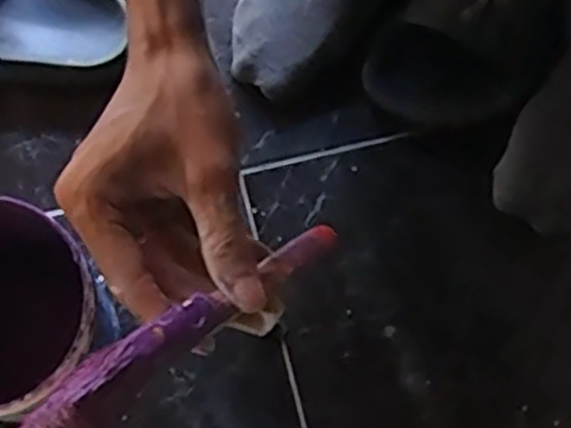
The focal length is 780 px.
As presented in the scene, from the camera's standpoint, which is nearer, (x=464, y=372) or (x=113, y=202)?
(x=113, y=202)

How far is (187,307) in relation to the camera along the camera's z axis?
0.902 feet

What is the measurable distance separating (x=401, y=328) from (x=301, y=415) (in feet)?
0.285

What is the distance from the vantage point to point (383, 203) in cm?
54.3

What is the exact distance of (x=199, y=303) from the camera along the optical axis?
27.7 cm

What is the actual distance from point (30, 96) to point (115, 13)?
84mm

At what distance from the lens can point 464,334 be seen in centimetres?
52.0

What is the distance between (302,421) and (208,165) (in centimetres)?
23.7

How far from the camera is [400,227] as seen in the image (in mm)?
540

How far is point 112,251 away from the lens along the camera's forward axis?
31.8 centimetres

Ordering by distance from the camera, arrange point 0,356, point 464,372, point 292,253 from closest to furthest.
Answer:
point 292,253
point 0,356
point 464,372

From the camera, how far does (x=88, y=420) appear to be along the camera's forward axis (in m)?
0.483

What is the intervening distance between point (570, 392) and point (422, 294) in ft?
0.356

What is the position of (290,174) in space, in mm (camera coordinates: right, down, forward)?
(3, -28, 546)

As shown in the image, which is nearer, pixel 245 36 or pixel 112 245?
pixel 112 245

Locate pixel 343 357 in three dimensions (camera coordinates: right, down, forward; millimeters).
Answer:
(37, 93, 511)

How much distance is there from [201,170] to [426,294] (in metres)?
0.253

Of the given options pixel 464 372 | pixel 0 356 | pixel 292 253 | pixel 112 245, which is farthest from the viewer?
pixel 464 372

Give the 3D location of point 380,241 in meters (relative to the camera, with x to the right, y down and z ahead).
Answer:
(0.063, 0.019, 0.535)

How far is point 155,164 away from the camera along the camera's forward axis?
1.062 ft

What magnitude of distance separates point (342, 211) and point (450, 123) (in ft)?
0.322

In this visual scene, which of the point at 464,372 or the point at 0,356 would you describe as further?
the point at 464,372

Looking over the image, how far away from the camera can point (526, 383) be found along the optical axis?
1.677ft
